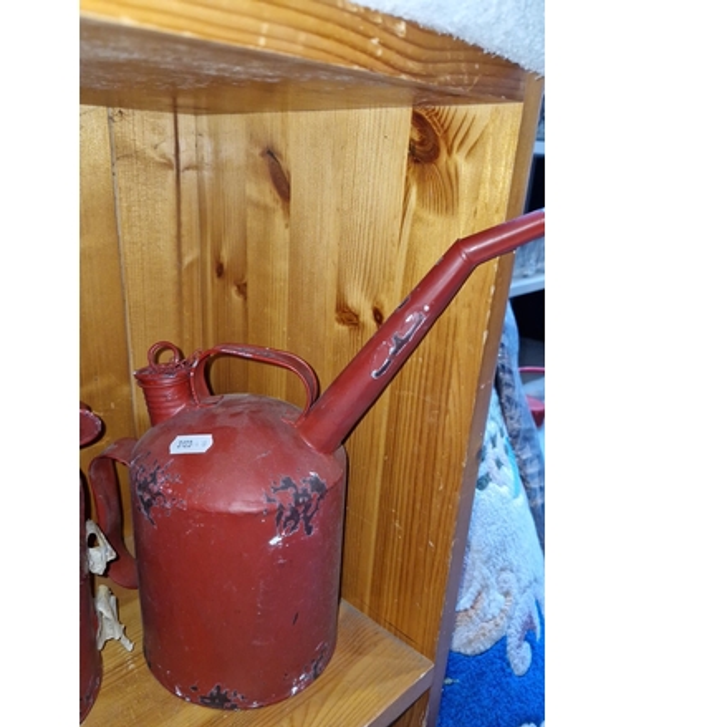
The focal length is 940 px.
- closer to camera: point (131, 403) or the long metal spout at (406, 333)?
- The long metal spout at (406, 333).
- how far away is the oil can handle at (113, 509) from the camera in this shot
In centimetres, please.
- 72.1 cm.
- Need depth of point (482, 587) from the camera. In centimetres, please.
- 87.3 cm.
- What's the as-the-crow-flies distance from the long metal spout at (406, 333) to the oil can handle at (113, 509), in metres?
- 0.279 m.
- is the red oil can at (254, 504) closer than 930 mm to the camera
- Yep.
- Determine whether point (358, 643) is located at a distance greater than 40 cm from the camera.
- Yep.
